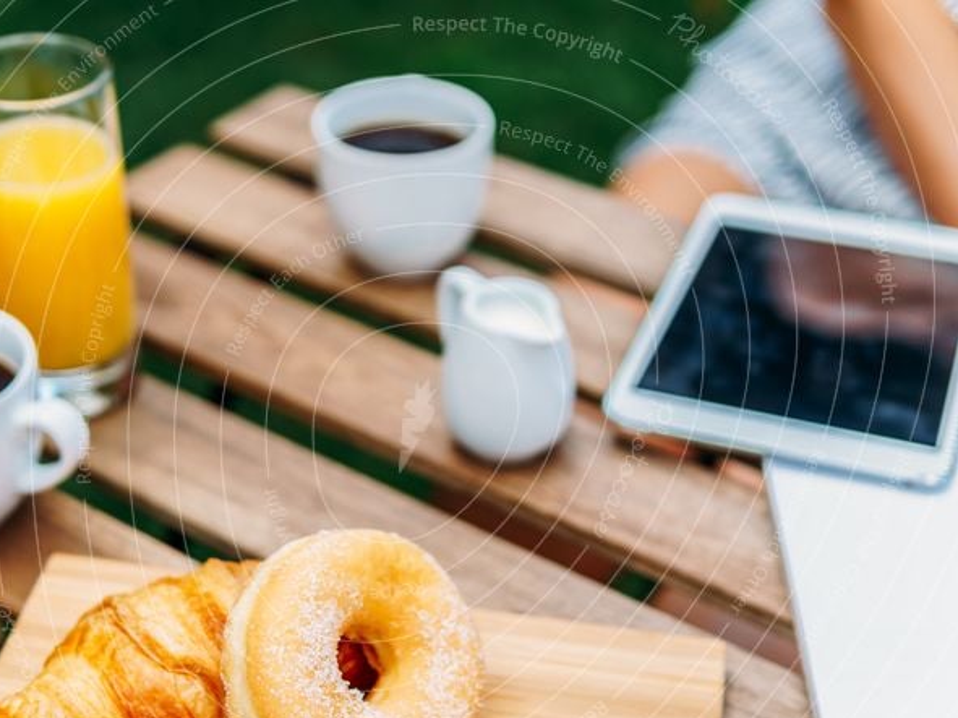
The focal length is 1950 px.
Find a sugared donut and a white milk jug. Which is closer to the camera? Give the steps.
Sugared donut: pixel (313, 686), depth ≈ 64.3 cm
White milk jug: pixel (504, 365), depth ≈ 75.9 cm
Compare the depths: 64.3 < 75.9
Answer: sugared donut
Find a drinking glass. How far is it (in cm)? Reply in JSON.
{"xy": [49, 205], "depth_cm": 78.3}
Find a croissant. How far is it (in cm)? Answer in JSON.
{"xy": [117, 694], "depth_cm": 66.0}
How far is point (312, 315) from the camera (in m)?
0.872
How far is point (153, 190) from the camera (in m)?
0.940
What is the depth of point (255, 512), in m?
0.769
